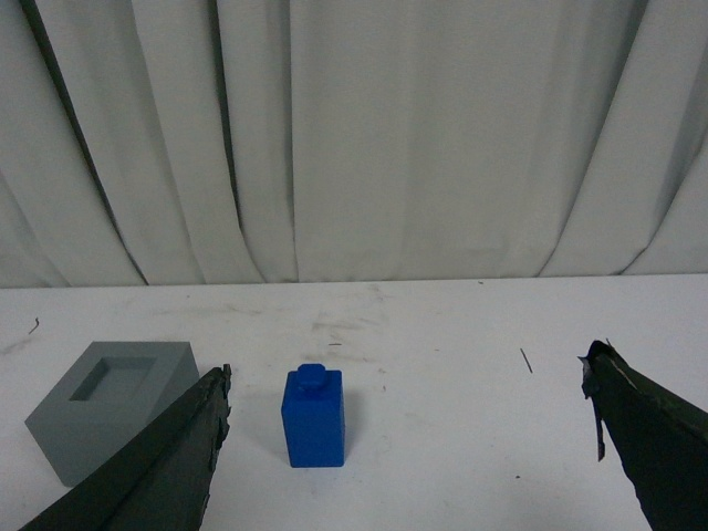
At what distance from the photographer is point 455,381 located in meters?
0.448

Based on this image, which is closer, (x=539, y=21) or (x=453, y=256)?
(x=539, y=21)

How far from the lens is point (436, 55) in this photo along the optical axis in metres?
0.440

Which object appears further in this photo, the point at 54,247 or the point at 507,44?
the point at 54,247

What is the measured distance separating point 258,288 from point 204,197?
0.499ft

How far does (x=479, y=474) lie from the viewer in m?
0.356

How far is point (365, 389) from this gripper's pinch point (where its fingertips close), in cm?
35.5

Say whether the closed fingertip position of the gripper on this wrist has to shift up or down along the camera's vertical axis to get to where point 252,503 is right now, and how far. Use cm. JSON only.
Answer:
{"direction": "down", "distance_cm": 15.9}

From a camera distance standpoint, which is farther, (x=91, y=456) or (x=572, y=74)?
(x=572, y=74)

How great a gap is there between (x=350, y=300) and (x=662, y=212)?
1.330ft

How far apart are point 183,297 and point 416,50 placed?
1.387 ft

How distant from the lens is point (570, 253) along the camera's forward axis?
1.907 feet

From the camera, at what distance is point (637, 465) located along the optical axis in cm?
8.5

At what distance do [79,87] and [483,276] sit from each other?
1.725 ft

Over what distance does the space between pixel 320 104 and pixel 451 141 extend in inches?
5.89

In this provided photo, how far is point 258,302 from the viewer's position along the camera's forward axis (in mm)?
583

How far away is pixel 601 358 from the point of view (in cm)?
9.6

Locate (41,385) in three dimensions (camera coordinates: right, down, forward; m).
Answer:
(-0.333, 0.122, 0.464)

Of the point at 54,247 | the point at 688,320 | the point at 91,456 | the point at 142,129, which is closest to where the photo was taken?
the point at 91,456

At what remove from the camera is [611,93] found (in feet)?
1.524

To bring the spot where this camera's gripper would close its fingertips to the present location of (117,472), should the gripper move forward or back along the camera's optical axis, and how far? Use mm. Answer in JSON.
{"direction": "back", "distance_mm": 32}

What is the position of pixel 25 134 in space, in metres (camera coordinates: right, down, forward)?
(-0.356, -0.148, 0.473)

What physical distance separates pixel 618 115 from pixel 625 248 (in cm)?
19.1

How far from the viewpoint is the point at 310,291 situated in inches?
23.63

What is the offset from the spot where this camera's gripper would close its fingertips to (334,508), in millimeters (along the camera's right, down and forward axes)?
(-23, 160, 235)

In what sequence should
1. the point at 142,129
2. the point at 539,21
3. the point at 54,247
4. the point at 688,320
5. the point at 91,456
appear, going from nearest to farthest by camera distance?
1. the point at 91,456
2. the point at 539,21
3. the point at 142,129
4. the point at 688,320
5. the point at 54,247

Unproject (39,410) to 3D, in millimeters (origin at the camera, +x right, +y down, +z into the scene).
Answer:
(-234, 104, 323)
